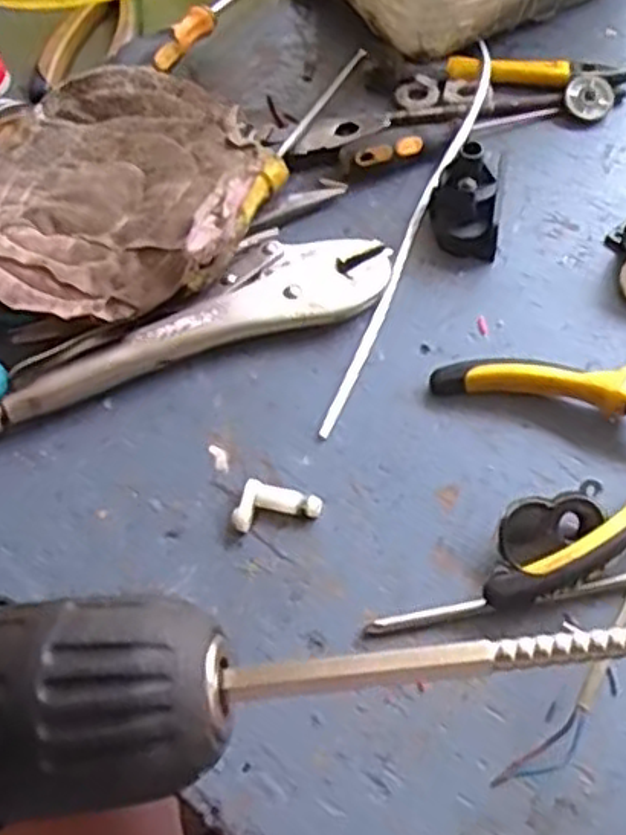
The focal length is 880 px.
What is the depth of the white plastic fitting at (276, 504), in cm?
40.4
